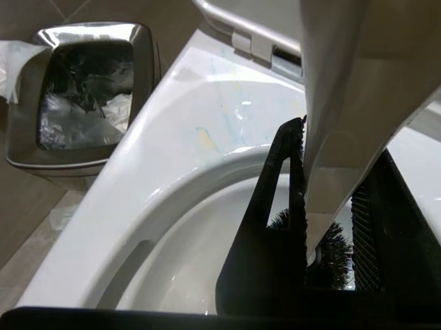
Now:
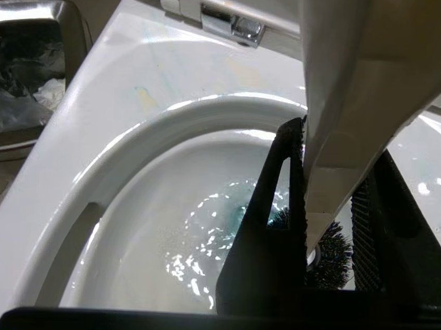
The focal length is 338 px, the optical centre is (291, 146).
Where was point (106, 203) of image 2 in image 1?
[155, 241]
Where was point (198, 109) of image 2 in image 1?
[257, 155]
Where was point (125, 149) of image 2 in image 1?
[181, 191]
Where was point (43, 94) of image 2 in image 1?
[110, 108]
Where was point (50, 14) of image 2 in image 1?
[126, 37]
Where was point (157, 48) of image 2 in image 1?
[223, 87]
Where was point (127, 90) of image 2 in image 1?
[188, 130]
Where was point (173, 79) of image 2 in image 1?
[236, 122]
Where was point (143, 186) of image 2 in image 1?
[193, 224]
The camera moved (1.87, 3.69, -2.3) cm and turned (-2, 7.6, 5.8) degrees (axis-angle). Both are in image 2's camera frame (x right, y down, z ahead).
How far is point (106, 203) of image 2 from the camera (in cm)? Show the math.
Same point in image 1: (155, 241)
Lens distortion: small
Corrected for the turn = (155, 241) rotated by (2, -7.6, -5.8) degrees = (112, 250)
Disparity in y = 250 - 203 = 47 px
Pixels from centre = 250 - 146 = 104 px
Depth = (focal length * move down - pixels from centre * move ahead) / disparity = (338 * 3.69 - 104 * (-2.3)) / 47 = (1247.22 - (-239.2)) / 47 = 1486.42 / 47 = 31.6 cm
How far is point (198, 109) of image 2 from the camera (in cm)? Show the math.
Same point in image 1: (257, 155)
Lens distortion: small
Corrected for the turn = (257, 155) rotated by (2, -7.6, -5.8) degrees = (211, 149)
Disparity in y = 149 - 109 = 40 px
Pixels from centre = 149 - 146 = 3 px
Depth = (focal length * move down - pixels from centre * move ahead) / disparity = (338 * 3.69 - 3 * (-2.3)) / 40 = (1247.22 - (-6.9)) / 40 = 1254.12 / 40 = 31.4 cm
